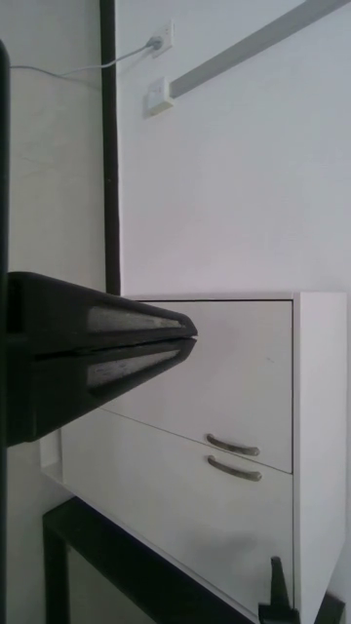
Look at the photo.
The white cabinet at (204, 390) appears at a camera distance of 19.6 in.
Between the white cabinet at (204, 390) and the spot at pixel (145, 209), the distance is 24.2 in.
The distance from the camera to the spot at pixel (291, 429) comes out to 16.2 in.
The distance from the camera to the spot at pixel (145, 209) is 36.6 in.
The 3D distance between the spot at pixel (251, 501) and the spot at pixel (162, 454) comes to 6.8 in.
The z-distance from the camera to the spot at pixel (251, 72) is 27.5 in.
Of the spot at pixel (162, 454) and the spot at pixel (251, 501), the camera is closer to the spot at pixel (251, 501).
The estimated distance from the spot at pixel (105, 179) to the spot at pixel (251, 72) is 20.1 in.
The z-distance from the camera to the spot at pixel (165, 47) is 33.6 in.
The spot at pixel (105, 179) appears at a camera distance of 40.2 in.
